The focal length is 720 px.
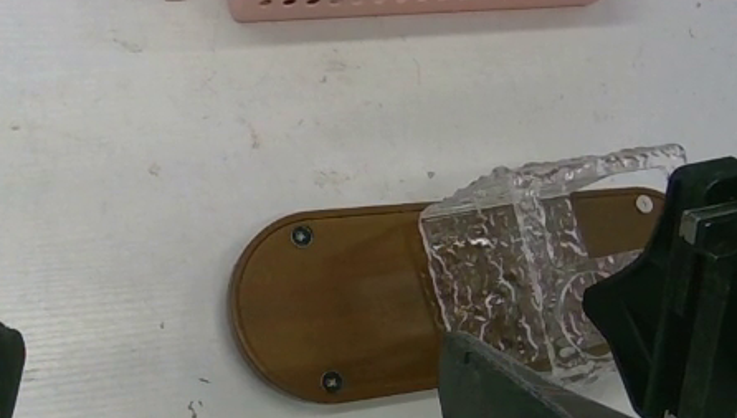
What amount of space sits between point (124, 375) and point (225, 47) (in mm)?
201

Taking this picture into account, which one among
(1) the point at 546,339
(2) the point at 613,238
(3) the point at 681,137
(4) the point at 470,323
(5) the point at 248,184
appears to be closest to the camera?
(1) the point at 546,339

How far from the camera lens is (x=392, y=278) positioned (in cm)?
38.4

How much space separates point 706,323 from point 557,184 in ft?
0.348

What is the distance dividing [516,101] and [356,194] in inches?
5.39

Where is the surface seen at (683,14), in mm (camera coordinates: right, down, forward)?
(227, -142, 579)

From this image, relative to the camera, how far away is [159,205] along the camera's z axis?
37.5 cm

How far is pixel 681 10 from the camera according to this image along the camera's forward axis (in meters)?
0.579

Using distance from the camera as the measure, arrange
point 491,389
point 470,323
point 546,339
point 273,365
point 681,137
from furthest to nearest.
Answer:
1. point 681,137
2. point 470,323
3. point 273,365
4. point 546,339
5. point 491,389

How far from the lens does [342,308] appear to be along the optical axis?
368 millimetres

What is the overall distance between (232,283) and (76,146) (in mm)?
114

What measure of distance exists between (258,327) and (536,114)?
0.816ft

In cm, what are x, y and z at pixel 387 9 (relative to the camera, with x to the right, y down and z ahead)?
(0.9, -12.4, 46.5)

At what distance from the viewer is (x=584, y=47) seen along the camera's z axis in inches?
20.90

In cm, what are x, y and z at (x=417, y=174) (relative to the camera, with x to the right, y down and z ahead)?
(2.7, -2.0, 44.5)

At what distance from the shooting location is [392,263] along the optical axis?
38.7 centimetres

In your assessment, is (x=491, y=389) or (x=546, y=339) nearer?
(x=491, y=389)

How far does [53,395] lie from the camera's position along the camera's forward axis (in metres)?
0.323

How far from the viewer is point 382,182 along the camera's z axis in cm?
43.4

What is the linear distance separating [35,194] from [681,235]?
29.1 cm

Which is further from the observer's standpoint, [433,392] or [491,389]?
[433,392]

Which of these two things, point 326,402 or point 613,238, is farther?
point 613,238

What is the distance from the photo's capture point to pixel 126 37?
1.311ft
